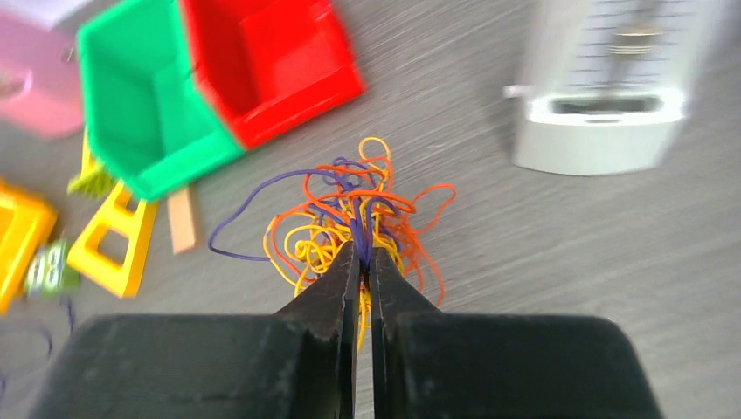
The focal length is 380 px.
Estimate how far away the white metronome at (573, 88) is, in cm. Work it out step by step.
Physical size ≈ 11.2 cm
Edges: (504, 88), (693, 88)
Apparent size = 693 − 504 = 189 px
Depth = focal length × physical size ÷ apparent size = 380 × 11.2 ÷ 189 = 22.5 cm
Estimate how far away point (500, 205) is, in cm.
28.5
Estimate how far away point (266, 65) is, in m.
0.383
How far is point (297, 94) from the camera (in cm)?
31.2
